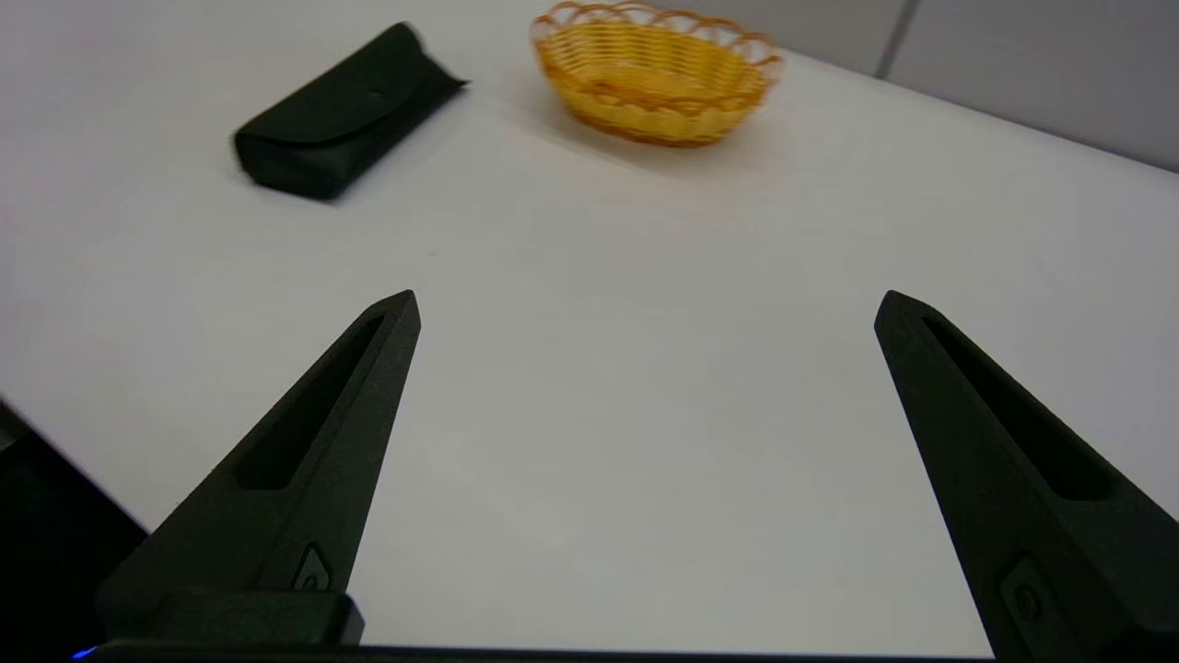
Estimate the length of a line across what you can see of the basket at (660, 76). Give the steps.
Actual span: about 16.1 cm
Edge pixels: (537, 56), (766, 93)
Span in pixels = sqrt((766 - 537)^2 + (93 - 56)^2) = 232 px
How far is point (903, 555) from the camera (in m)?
0.241
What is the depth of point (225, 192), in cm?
38.0
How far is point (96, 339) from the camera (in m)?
0.299
